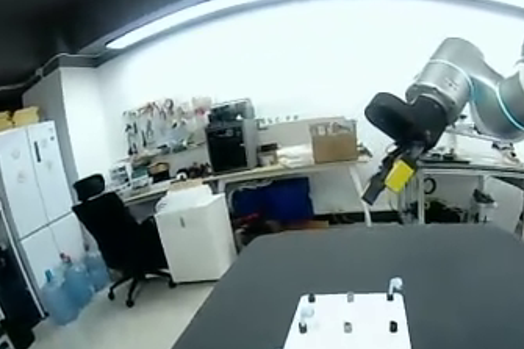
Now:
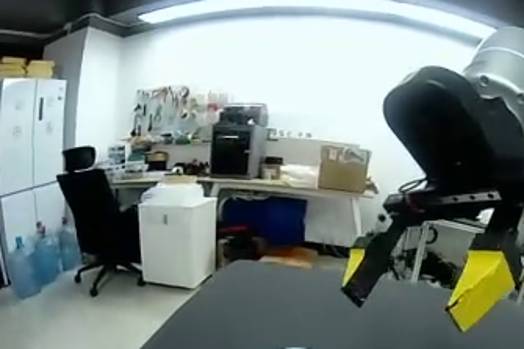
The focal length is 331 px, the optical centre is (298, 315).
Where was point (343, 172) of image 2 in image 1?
[335, 145]
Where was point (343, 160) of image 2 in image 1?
[332, 133]
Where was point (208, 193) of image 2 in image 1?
[216, 190]
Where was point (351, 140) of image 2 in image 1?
[335, 113]
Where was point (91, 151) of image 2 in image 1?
[99, 177]
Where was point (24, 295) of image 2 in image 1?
[63, 321]
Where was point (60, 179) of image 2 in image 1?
[75, 209]
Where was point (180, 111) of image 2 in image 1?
[170, 122]
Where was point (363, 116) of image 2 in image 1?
[344, 85]
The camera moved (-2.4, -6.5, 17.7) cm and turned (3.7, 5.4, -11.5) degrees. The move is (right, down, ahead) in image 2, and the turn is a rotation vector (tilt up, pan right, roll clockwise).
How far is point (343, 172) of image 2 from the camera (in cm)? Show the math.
Match in image 1: (335, 145)
Lens distortion: too large to triangulate
Depth by eye ~ 223.4 cm
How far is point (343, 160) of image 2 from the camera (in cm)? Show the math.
Match in image 1: (332, 133)
Lens distortion: too large to triangulate
Depth by eye ~ 219.0 cm
